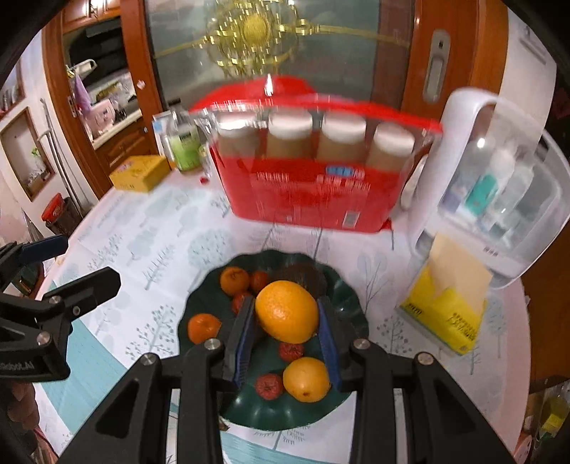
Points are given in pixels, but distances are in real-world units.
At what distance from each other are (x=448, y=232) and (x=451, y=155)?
0.338 ft

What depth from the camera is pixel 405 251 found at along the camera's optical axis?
34.1 centimetres

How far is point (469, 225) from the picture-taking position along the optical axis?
228mm

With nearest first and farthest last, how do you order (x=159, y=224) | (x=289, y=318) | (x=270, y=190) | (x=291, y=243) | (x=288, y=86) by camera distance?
1. (x=289, y=318)
2. (x=288, y=86)
3. (x=270, y=190)
4. (x=291, y=243)
5. (x=159, y=224)

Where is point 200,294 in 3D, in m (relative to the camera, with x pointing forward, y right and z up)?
(0.278, -0.117, -0.067)

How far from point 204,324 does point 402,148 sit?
32.0 centimetres

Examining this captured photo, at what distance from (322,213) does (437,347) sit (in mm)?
275

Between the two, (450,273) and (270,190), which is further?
(270,190)

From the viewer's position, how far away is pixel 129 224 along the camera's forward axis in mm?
394

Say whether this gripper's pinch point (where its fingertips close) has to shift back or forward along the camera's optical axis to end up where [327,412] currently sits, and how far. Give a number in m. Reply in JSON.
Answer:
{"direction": "forward", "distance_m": 0.056}

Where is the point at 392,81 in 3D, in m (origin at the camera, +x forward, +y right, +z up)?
(0.291, 0.204, 0.313)

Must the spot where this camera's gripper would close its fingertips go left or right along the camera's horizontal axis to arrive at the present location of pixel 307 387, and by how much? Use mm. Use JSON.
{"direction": "right", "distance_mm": 21}

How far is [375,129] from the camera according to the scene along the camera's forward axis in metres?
0.228

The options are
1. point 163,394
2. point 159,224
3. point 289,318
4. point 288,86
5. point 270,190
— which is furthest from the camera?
point 159,224

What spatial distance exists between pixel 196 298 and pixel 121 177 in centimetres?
45.2

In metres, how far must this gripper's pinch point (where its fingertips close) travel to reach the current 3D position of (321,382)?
0.123

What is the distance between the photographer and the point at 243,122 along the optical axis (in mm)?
232

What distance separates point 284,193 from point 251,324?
23.4cm

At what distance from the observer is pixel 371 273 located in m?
0.318

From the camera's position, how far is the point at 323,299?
0.384ft

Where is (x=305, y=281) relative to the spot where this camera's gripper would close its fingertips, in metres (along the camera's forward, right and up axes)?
(0.122, 0.021, -0.006)

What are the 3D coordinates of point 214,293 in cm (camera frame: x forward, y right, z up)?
(28.5, -9.8, -6.6)

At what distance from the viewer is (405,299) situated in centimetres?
25.4

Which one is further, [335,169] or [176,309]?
[176,309]

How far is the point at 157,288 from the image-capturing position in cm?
30.5

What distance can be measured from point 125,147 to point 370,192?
151.3 cm

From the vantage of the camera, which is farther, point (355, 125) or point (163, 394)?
point (355, 125)
